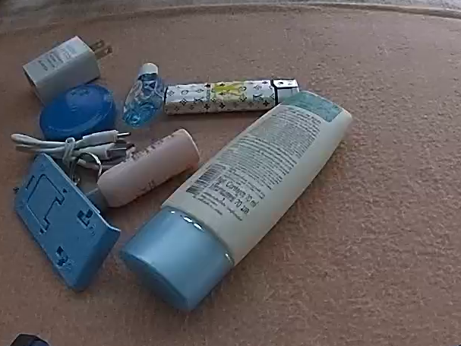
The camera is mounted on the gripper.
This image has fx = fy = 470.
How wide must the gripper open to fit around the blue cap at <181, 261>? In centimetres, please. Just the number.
3.9

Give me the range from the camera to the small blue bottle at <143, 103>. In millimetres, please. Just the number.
259

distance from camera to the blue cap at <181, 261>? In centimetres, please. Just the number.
18.7

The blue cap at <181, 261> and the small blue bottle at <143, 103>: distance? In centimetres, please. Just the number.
11.3

